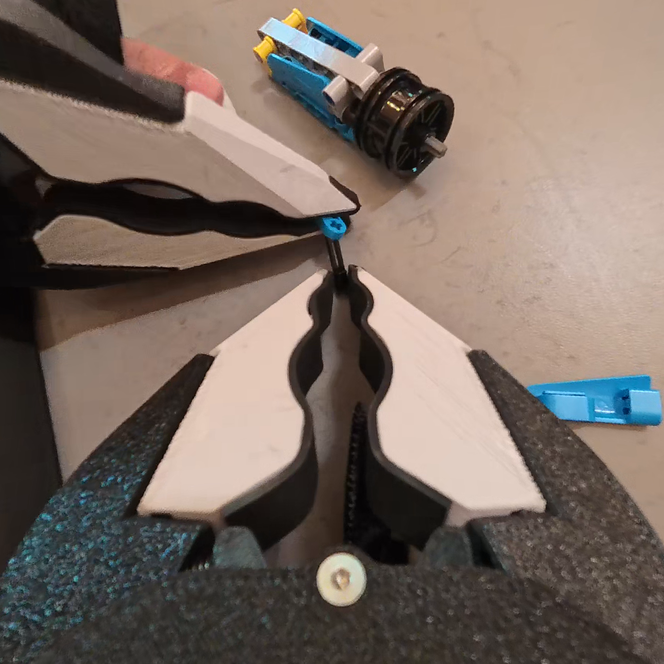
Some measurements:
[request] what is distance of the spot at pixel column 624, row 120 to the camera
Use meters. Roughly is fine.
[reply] That's 0.14 m.
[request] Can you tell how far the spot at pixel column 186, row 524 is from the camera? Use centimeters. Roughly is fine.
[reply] Roughly 6 cm from the viewpoint.
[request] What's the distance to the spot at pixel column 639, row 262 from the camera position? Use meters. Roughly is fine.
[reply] Its depth is about 0.13 m.
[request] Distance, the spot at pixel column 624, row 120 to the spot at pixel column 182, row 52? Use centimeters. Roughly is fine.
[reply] Around 19 cm, point to point.
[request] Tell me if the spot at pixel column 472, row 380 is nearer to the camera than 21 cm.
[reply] yep
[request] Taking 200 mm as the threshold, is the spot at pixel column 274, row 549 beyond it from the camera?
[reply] nope
